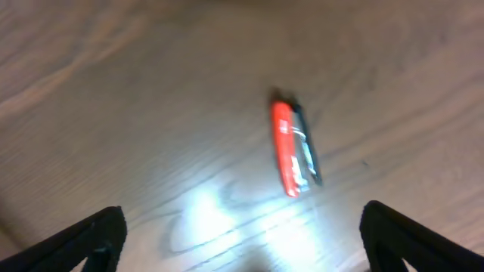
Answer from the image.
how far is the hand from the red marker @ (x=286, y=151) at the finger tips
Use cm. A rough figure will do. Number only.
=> 16
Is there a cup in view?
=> No, there is no cup in view.
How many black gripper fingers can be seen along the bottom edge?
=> Two
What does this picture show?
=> A slim red object with a thin dark part alongside it lies on a shiny brown wooden surface, below a robot-style gripper.
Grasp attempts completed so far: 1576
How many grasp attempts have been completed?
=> 1576 grasp attempts
